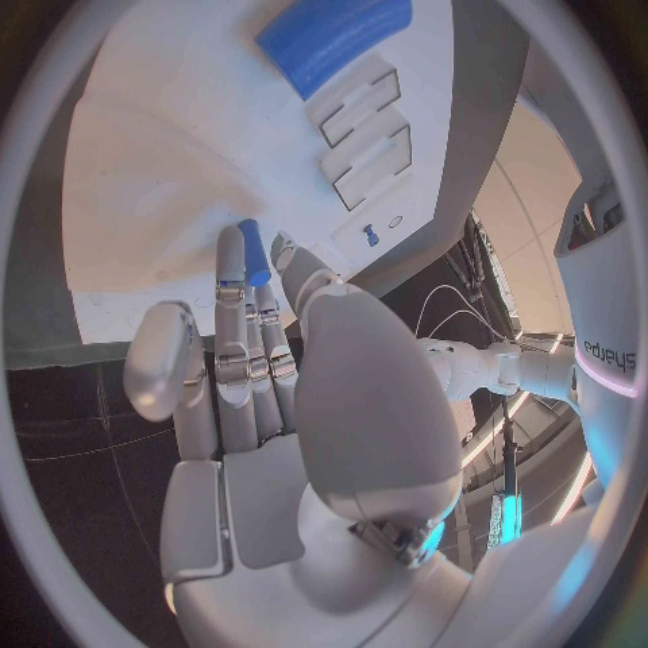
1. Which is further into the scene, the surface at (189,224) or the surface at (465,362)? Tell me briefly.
The farther one is the surface at (465,362).
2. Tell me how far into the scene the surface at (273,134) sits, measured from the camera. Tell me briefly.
It's roughly 0.083m from the lens.
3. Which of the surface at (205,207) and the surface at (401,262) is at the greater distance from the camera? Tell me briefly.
My answer is the surface at (401,262).
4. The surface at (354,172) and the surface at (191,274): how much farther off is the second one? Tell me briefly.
by 0.030m
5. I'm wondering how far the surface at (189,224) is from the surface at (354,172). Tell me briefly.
Roughly 0.123m in a straight line.
